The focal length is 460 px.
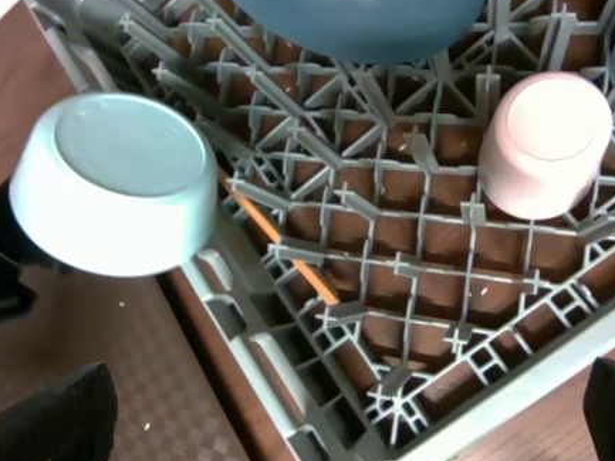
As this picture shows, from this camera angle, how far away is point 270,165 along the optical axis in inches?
15.02

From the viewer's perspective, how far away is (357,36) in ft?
0.868

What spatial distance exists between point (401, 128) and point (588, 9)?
0.514 ft

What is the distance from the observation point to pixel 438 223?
1.104ft

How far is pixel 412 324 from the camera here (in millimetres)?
335

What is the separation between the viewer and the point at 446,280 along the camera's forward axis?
0.332 m

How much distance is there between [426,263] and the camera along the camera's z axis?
13.12 inches

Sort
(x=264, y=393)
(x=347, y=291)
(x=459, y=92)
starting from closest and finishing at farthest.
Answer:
(x=264, y=393) → (x=459, y=92) → (x=347, y=291)

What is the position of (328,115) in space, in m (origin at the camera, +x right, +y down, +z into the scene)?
(0.018, -0.091, 0.366)

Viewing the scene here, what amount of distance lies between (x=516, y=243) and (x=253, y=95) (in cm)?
24.3

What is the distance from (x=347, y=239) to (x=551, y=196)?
6.32 inches

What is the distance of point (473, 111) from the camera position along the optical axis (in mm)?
322

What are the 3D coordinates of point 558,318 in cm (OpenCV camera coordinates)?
(16.8, 5.9, 29.2)

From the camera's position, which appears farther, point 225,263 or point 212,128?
point 212,128

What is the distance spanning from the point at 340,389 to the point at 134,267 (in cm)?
17.0

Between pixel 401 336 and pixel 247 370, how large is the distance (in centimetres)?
12.4

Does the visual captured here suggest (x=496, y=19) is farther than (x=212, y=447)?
No

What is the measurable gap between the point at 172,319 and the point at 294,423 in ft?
0.613

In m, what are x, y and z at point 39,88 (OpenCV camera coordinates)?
(-0.282, -0.150, 0.515)

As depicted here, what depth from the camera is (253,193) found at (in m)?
0.339

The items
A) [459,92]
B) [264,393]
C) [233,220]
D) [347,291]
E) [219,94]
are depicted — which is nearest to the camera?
[264,393]

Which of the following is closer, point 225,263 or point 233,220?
point 225,263

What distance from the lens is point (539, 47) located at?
12.37 inches
